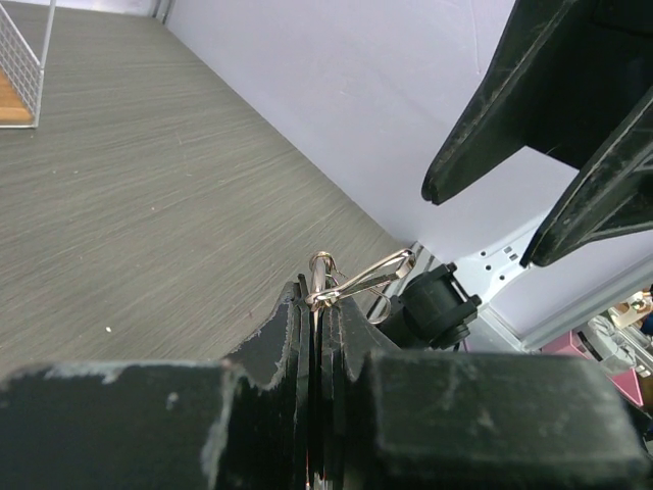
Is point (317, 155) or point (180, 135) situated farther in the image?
point (317, 155)

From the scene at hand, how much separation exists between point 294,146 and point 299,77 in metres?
0.13

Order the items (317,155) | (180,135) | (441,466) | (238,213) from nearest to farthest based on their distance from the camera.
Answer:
1. (441,466)
2. (238,213)
3. (180,135)
4. (317,155)

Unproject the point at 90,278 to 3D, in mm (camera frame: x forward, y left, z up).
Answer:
(384, 229, -30)

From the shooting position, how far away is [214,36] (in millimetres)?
804

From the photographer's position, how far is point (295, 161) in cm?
75.5

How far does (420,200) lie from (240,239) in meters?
0.37

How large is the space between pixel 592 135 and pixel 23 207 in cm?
46.8

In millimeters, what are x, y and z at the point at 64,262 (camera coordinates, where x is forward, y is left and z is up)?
(379, 251, -15)

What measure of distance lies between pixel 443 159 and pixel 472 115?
0.02 meters

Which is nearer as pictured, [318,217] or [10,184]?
[10,184]

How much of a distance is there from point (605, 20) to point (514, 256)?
1.116 feet

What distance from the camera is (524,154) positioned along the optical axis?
25.65 inches

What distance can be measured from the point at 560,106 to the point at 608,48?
2.4 centimetres

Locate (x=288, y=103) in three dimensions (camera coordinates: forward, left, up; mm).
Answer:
(791, 78, 284)

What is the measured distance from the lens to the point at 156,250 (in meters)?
0.45

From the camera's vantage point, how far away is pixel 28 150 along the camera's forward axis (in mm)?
436

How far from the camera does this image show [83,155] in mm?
476

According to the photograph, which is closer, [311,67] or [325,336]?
[325,336]

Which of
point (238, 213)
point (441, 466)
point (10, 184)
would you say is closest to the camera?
point (441, 466)

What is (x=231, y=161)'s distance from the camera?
638 mm

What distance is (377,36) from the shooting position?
0.68 meters

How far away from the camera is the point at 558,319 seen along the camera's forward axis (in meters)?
0.73
